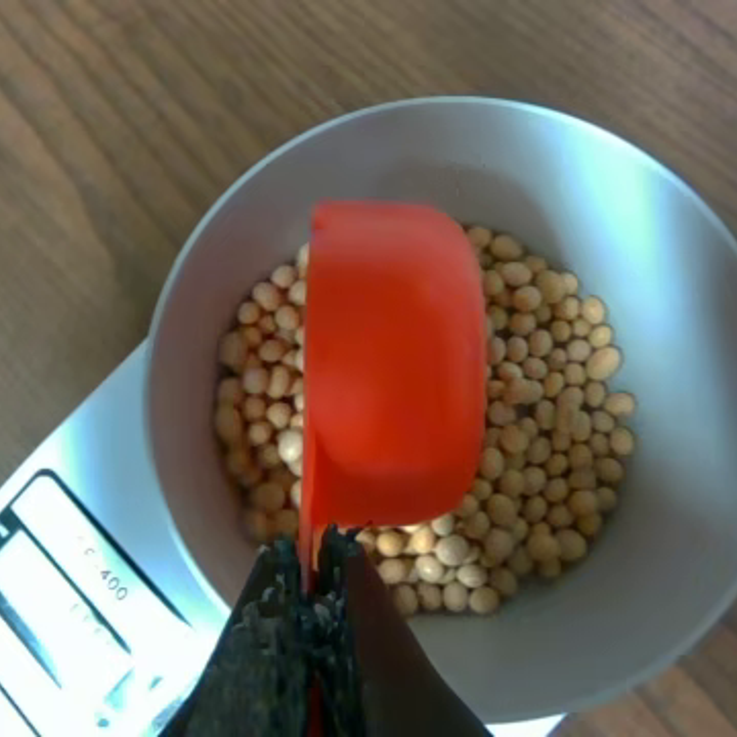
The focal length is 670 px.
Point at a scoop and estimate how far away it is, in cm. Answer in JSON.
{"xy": [396, 304], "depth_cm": 10.8}
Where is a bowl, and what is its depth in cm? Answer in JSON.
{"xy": [529, 172], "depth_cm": 14.4}
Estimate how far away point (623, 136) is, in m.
0.219
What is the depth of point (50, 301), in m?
0.230
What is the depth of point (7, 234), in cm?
23.7
